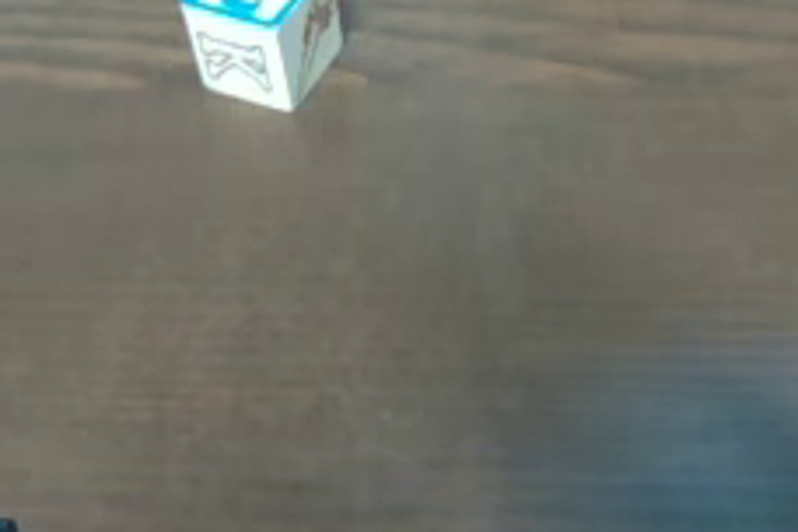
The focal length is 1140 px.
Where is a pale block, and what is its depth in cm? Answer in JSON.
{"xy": [260, 1], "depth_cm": 28.7}
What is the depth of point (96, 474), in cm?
23.5
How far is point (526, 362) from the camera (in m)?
0.255
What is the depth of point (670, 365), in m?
0.254
